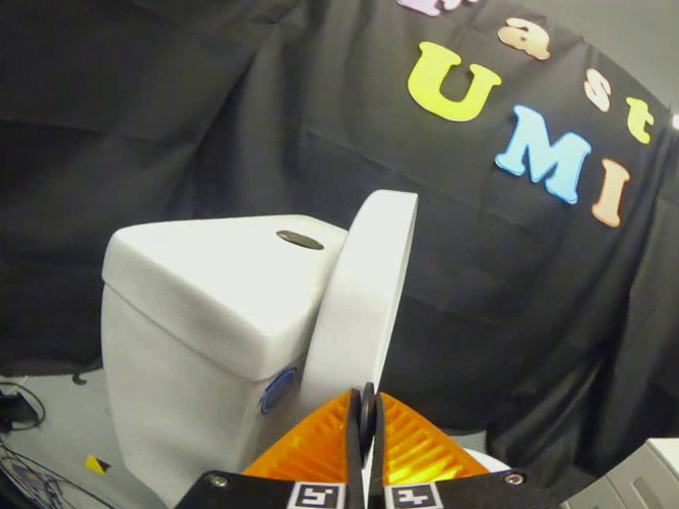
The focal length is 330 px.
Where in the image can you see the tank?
(200, 325)

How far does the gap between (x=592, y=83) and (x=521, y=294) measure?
1136 mm

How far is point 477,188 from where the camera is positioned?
0.974m

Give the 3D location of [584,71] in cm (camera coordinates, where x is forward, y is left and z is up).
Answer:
(94.7, -105.6, 95.0)

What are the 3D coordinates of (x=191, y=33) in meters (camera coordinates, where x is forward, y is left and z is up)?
(0.601, 0.399, 0.645)

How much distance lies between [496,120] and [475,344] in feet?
2.915

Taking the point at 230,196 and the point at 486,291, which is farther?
the point at 486,291

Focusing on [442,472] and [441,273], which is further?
[441,273]

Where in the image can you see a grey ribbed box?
(653, 488)

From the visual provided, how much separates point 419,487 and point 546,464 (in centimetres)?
129.2

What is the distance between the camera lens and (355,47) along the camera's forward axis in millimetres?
911

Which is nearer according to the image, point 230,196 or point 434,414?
point 230,196

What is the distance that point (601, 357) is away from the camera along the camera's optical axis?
89.8cm

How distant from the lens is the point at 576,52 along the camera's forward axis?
940mm

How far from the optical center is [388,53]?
0.927 metres

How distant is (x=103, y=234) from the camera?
0.651m

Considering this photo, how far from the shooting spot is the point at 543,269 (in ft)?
3.261

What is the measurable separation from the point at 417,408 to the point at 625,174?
4.530 feet

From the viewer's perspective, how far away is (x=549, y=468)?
77.1cm
